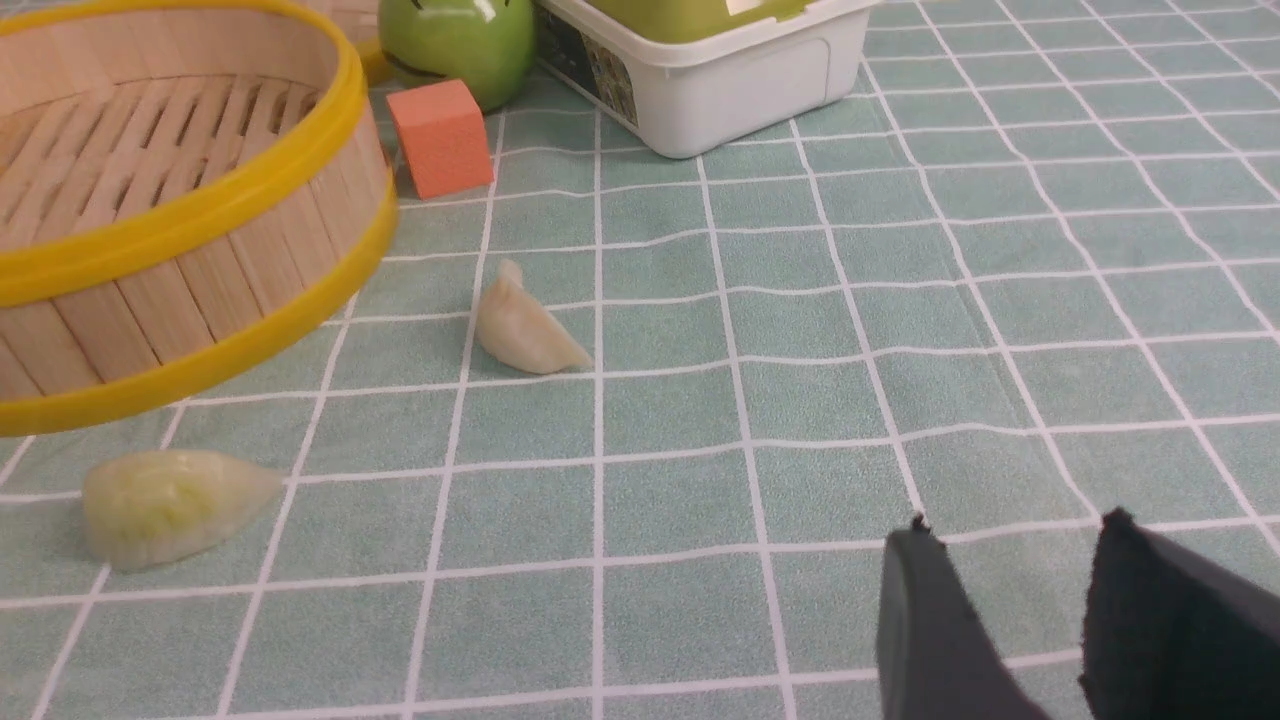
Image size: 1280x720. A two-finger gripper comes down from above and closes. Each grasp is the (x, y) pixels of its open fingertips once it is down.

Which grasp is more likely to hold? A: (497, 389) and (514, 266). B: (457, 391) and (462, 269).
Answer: A

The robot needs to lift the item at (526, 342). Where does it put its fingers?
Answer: [[460, 363], [563, 317]]

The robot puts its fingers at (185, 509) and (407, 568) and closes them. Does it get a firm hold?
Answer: No

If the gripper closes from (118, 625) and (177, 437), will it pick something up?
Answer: Yes

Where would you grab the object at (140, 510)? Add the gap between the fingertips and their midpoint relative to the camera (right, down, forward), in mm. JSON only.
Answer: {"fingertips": [[174, 442], [186, 597]], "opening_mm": 64, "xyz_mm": [-142, 41, 271]}

